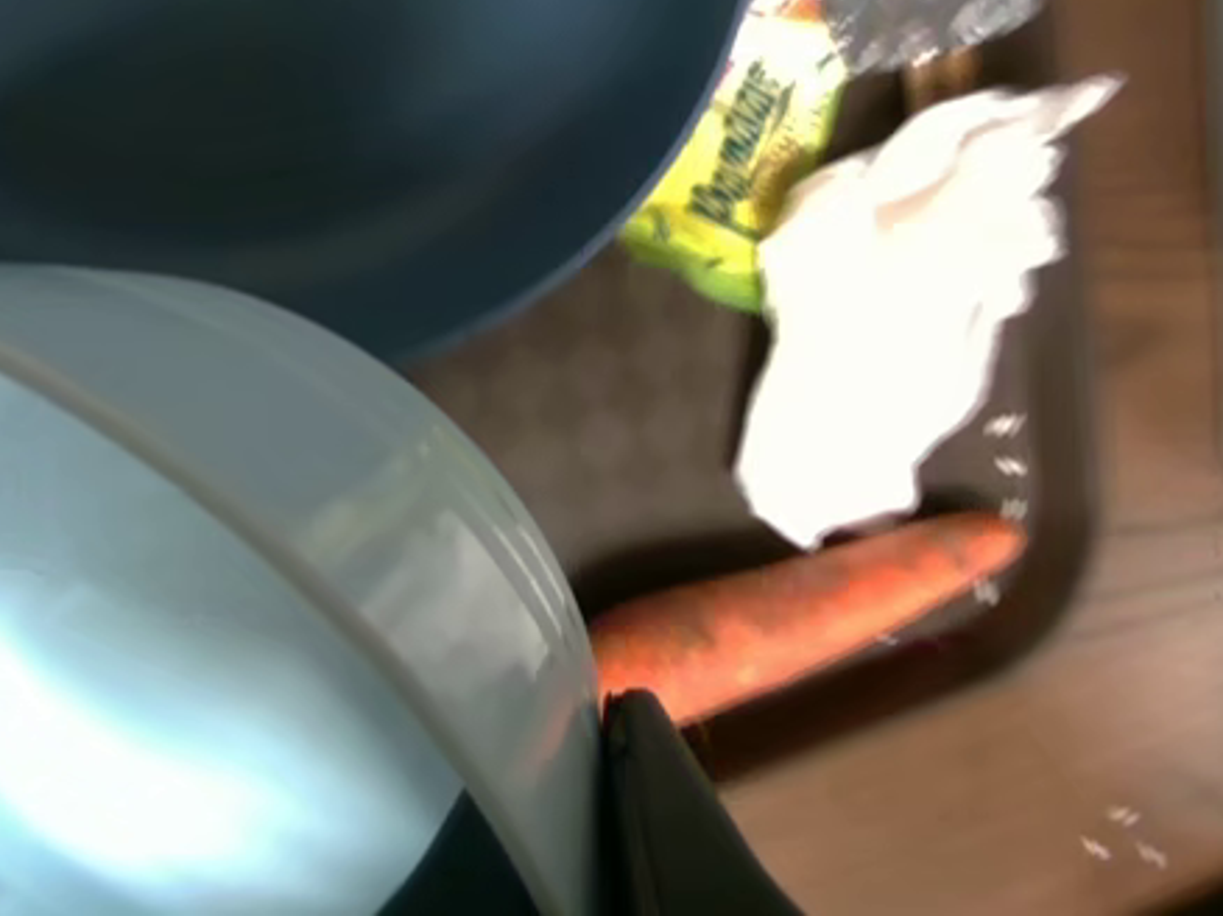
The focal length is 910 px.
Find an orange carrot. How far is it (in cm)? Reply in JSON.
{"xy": [732, 635], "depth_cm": 20.1}
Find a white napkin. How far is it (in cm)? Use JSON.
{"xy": [906, 247], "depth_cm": 21.3}
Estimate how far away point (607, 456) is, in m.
0.217
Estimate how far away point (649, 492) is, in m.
0.221
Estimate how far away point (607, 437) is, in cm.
21.7
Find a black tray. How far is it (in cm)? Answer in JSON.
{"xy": [596, 395], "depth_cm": 21.5}
